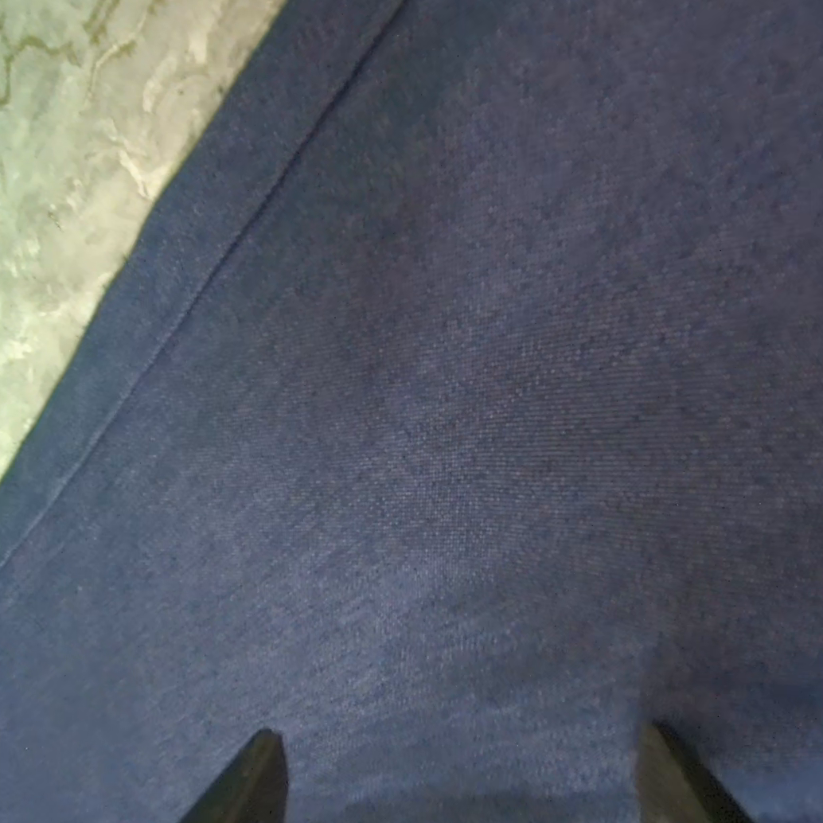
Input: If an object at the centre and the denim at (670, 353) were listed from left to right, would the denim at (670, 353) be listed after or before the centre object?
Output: after
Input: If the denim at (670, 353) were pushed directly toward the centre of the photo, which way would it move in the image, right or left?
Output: left
